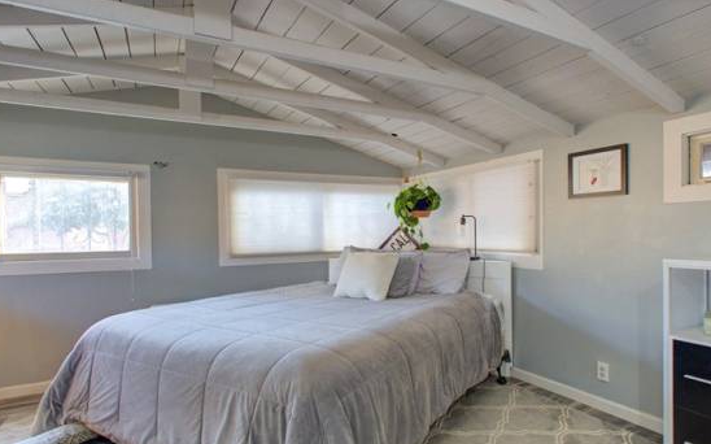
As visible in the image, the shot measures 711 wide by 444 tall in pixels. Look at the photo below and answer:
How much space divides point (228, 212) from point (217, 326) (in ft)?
7.05

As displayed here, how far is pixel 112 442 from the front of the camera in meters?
2.37

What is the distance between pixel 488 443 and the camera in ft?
7.66

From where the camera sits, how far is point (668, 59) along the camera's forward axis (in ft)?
6.40

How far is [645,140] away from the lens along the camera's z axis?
2395mm

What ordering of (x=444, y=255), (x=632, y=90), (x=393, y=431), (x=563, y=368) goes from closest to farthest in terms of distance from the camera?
(x=393, y=431) → (x=632, y=90) → (x=563, y=368) → (x=444, y=255)

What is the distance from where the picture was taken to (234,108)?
434 centimetres

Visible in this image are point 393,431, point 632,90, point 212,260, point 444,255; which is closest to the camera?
point 393,431

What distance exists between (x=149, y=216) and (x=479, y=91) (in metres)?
3.01

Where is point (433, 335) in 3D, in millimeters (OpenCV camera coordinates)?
(478, 675, 2401)

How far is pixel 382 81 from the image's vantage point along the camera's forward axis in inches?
121

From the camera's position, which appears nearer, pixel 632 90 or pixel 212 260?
pixel 632 90

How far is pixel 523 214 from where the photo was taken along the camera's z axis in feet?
10.9

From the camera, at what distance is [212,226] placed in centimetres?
416

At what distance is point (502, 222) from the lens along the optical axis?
138 inches

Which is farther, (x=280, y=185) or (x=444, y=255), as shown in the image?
(x=280, y=185)

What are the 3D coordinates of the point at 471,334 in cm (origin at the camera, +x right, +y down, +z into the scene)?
(82, 78, 278)

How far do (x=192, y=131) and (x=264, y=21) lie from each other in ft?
5.31

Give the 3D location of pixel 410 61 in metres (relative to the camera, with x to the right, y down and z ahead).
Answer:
(0.36, -0.98, 2.56)

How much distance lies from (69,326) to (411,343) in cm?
299

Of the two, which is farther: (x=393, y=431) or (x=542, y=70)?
(x=542, y=70)

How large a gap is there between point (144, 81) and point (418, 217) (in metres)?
2.40

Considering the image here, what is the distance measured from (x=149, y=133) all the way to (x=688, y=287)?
13.8 feet
